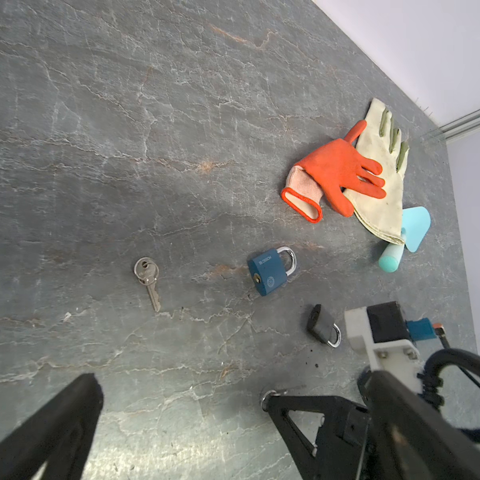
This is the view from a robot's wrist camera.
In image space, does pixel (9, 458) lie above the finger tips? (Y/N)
N

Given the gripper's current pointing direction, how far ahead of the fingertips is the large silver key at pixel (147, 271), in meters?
0.128 meters

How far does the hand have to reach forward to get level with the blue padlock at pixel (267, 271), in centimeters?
17.1 centimeters

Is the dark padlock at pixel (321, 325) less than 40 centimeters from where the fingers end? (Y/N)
Y

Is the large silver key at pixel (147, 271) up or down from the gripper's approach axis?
down

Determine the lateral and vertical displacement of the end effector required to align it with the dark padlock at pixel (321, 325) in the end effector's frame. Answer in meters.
0.109 meters right, 0.136 meters down

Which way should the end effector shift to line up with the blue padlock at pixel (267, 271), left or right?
right

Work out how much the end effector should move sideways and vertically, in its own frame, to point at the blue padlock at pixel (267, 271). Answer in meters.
0.043 meters right, 0.066 meters down

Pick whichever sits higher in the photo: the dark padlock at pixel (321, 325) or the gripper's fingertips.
the dark padlock at pixel (321, 325)

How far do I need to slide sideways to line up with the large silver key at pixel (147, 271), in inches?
2.5 inches left

